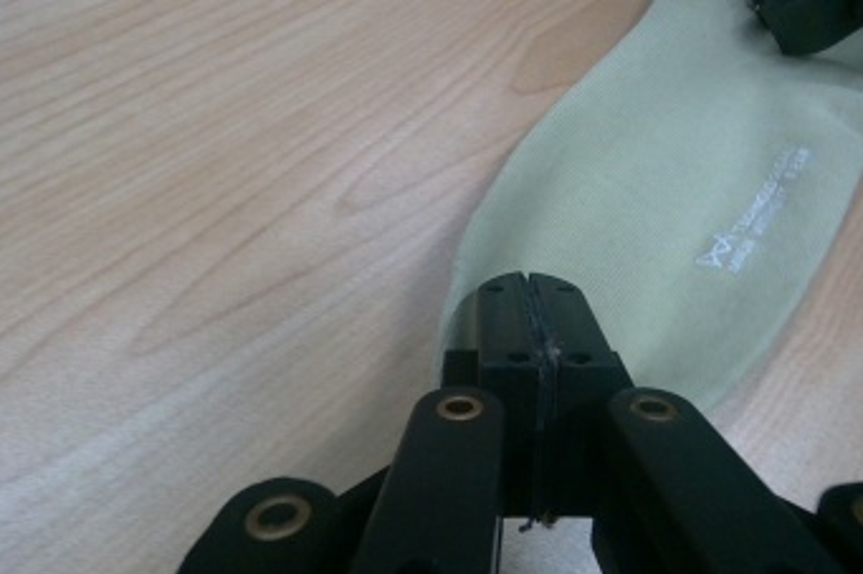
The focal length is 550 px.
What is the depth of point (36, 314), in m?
0.101
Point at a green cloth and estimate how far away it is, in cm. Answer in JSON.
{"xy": [671, 190], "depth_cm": 13.6}
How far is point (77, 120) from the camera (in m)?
0.120
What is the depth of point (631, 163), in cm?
13.8
